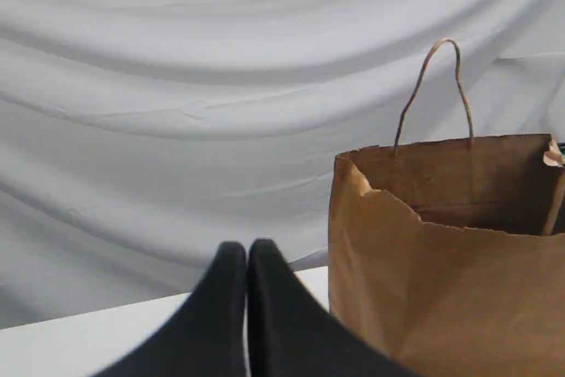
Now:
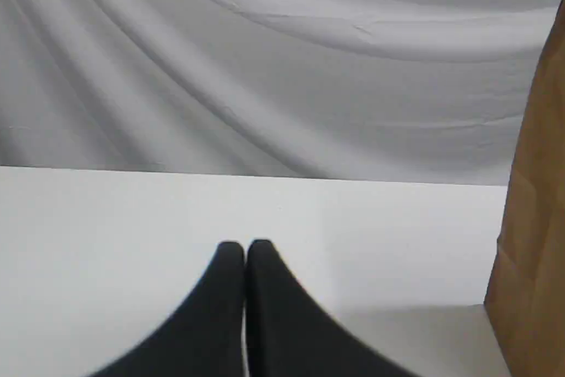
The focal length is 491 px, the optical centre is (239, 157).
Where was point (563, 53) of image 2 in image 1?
[344, 216]
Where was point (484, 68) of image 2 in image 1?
[308, 133]
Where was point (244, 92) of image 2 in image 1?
[89, 192]
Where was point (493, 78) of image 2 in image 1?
[317, 140]
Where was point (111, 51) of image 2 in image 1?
out of view
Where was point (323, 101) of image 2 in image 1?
[172, 186]
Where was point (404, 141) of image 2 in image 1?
[254, 208]
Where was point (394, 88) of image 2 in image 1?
[235, 163]
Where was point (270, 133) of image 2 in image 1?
[124, 226]
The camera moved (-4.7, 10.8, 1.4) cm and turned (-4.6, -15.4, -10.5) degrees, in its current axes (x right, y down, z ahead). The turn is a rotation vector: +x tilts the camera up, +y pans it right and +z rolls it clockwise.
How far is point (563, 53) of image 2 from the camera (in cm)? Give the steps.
Same point in image 1: (344, 216)
Lens distortion: small
Without the rotation = (344, 216) rotated by (4.6, 15.4, 10.5) degrees = (481, 213)
Shift in y = 213 - 53 = 160 px
Pixels from centre = 213 - 157 = 56 px
Depth = (focal length * move down - pixels from centre * move ahead) / shift = (491 * 10.8 - 56 * 1.4) / 160 = (5302.8 - 78.4) / 160 = 5224.4 / 160 = 32.7 cm
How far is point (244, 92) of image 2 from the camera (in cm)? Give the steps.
Same point in image 1: (89, 192)
Lens distortion: small
Without the rotation = (89, 192) rotated by (4.6, 15.4, 10.5) degrees = (225, 137)
Shift in y = 137 - 92 = 45 px
Pixels from centre = 137 - 157 = -20 px
Depth = (focal length * move down - pixels from centre * move ahead) / shift = (491 * 10.8 - (-20) * 1.4) / 45 = (5302.8 - (-28)) / 45 = 5330.8 / 45 = 118.5 cm
